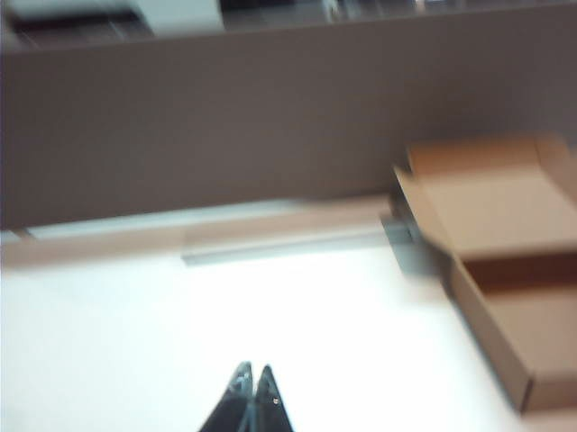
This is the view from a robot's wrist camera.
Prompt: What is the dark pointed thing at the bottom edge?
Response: The gripper's fingertips

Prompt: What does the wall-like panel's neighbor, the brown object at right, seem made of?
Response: Cardboard

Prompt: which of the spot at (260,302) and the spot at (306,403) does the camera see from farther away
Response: spot at (260,302)

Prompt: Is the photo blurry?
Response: Yes, it is blurry.

